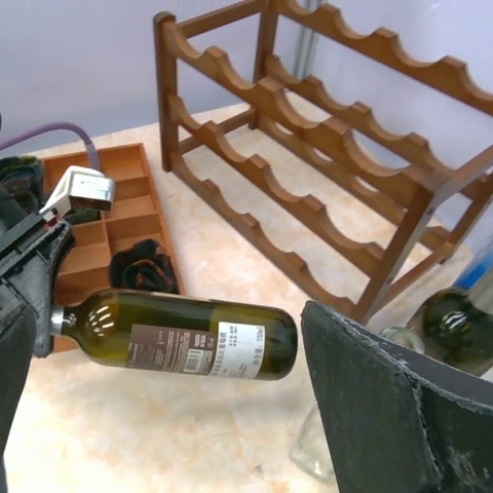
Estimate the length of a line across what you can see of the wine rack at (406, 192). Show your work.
Real size ≈ 48.3 cm
Edges: (158, 90), (479, 216)
Size in the image = sqrt((479 - 158)^2 + (216 - 90)^2) = 345 px
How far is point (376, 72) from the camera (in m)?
0.797
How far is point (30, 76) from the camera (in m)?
0.780
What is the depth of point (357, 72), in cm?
83.8
